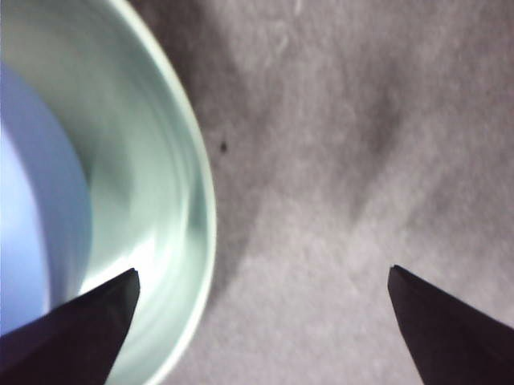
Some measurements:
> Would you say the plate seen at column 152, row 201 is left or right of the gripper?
I'm going with left.
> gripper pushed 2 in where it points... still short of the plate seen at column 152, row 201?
no
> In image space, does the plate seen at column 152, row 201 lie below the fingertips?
No.
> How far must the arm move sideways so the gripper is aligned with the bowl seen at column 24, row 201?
2 in left or so.
